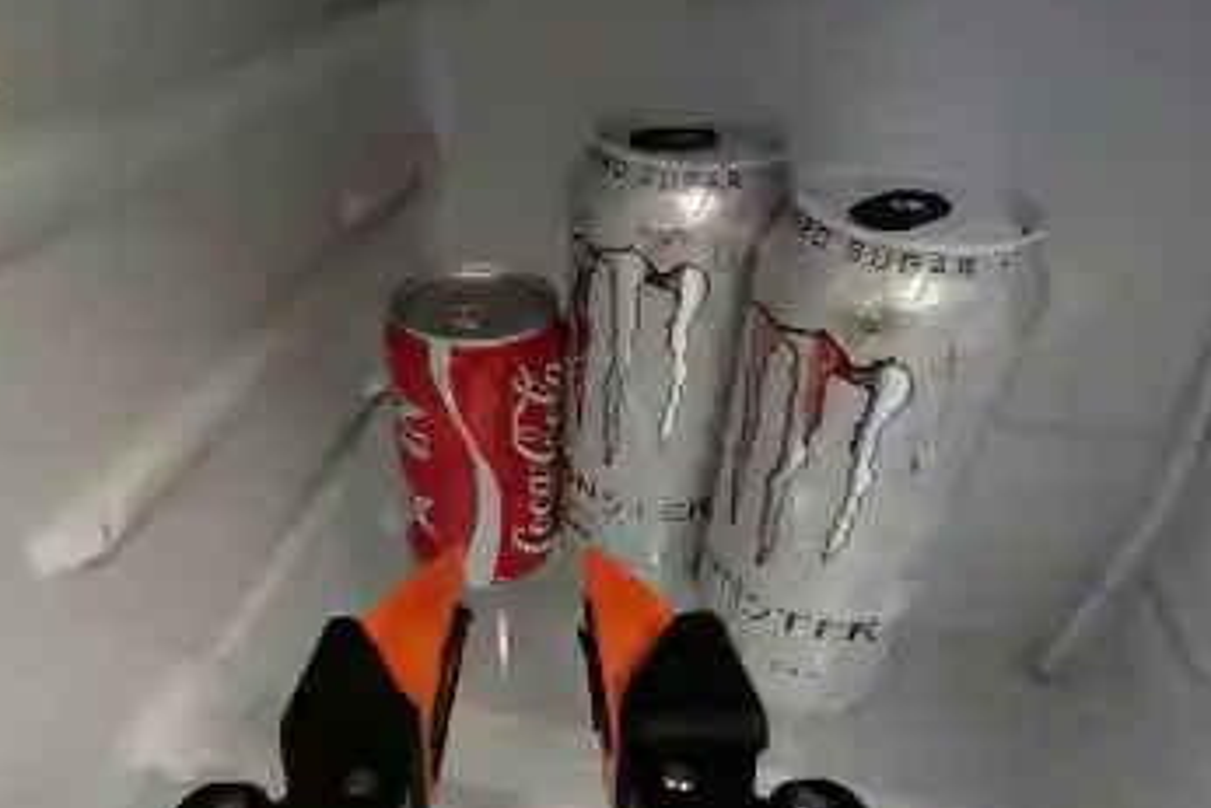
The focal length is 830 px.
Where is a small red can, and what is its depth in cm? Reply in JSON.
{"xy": [481, 424], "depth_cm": 25.7}
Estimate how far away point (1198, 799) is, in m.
0.35
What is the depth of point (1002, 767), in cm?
43.3
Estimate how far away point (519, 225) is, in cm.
41.3
